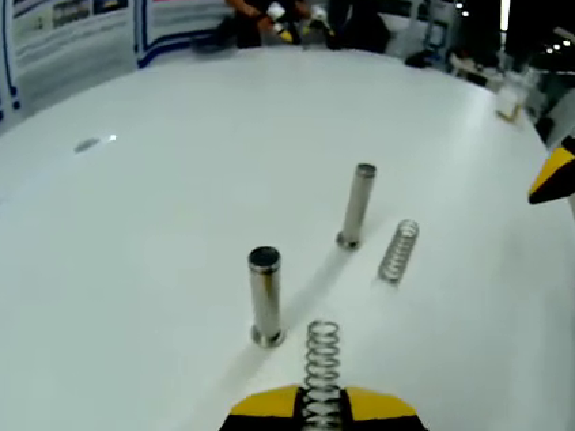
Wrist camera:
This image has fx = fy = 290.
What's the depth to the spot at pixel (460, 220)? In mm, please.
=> 216 mm, roughly.
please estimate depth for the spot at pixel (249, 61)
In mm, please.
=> Roughly 784 mm from the viewpoint.
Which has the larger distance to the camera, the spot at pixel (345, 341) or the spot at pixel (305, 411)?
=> Probably the spot at pixel (345, 341).
